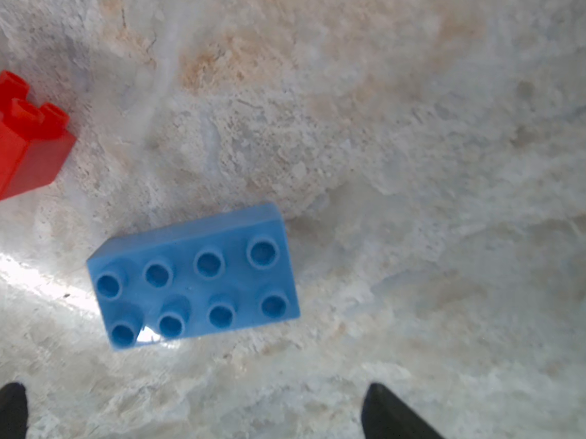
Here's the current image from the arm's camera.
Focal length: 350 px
Which of the long blue brick at (193, 277) and the spot at pixel (482, 274) is at the greater distance from the camera?
My answer is the spot at pixel (482, 274).
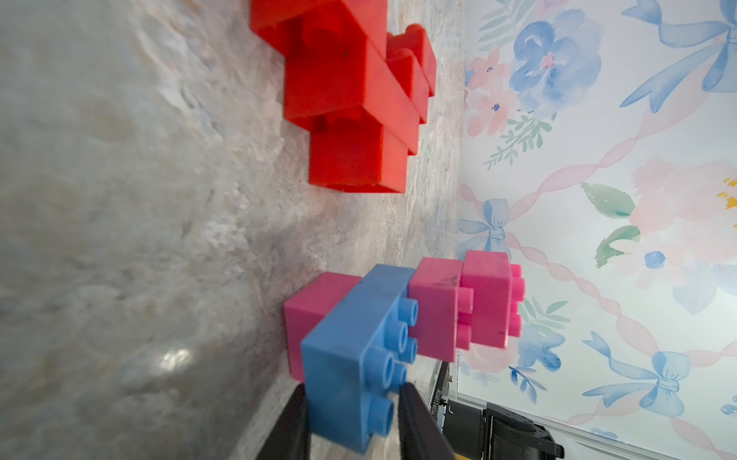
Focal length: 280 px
Which of the blue brick at (349, 371) and the spot at pixel (682, 170) is at the greater distance from the camera?
My answer is the spot at pixel (682, 170).
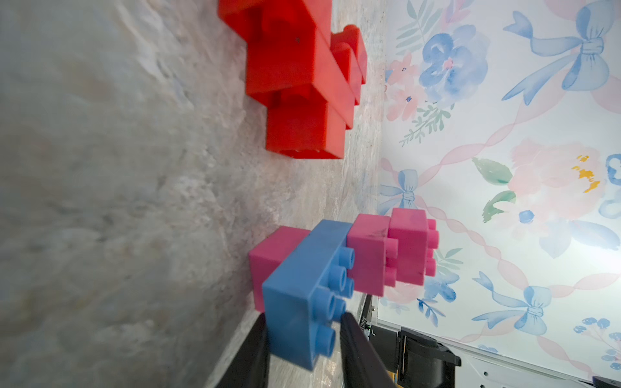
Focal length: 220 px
Which of the spot at pixel (243, 170) and the spot at pixel (187, 34) is at the greater distance from the camera?
My answer is the spot at pixel (243, 170).
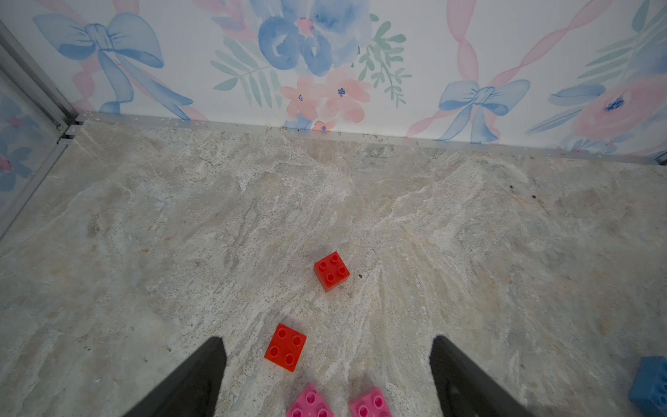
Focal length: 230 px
Which of the spot at pixel (257, 352) and the spot at pixel (103, 86) is at the greater distance from the camera?
My answer is the spot at pixel (103, 86).
